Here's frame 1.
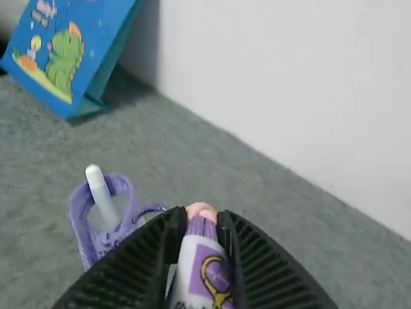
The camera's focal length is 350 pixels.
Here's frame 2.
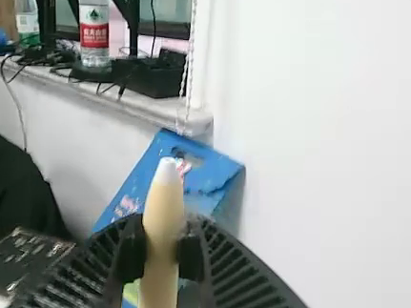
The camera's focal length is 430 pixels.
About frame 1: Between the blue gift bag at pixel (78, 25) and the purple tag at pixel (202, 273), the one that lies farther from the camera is the blue gift bag.
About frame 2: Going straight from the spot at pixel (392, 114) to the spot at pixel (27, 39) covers 1268 millimeters.
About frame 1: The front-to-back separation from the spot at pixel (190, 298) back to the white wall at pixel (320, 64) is 319 millimeters.
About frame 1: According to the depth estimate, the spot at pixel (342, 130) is 440 millimeters from the camera.
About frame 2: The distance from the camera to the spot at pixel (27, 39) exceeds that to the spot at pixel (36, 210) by 549 millimeters.
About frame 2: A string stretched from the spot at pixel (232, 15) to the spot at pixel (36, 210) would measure 540 millimeters.
